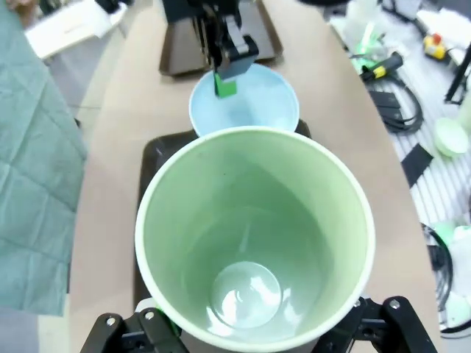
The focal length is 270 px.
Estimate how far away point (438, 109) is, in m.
0.620
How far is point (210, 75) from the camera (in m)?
0.281
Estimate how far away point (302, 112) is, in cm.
48.1
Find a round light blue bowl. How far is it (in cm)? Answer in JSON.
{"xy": [263, 101], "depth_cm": 29.3}
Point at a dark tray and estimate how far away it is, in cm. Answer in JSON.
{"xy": [160, 148], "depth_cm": 46.7}
